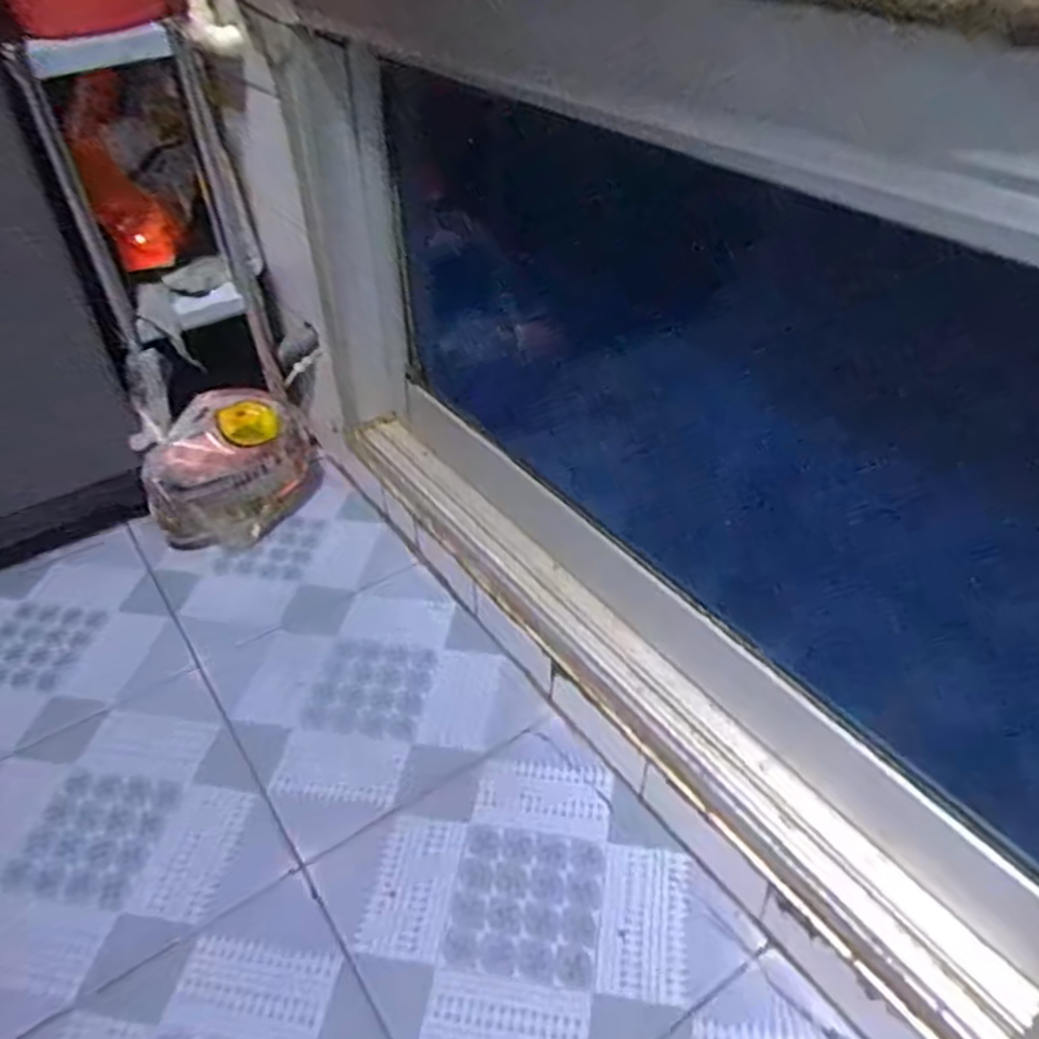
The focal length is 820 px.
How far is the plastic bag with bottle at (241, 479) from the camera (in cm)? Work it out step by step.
Edge pixels: (140, 469), (319, 469)
Real size: about 24.6 cm
Size in pixels = 319 - 140 = 179 px
Depth = focal length * real size / size in pixels = 820 * 24.6 / 179 = 112.7 cm
